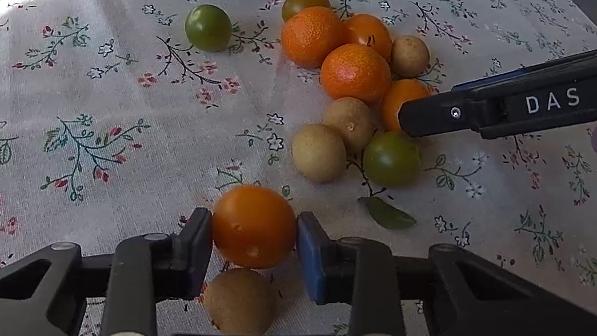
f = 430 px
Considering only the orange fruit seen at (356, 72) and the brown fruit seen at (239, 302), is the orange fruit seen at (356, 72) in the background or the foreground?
the background
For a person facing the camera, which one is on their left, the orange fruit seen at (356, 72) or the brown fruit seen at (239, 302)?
the orange fruit
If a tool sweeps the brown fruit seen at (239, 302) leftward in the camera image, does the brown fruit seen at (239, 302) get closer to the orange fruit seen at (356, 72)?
no
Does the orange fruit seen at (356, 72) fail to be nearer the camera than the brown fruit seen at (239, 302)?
yes
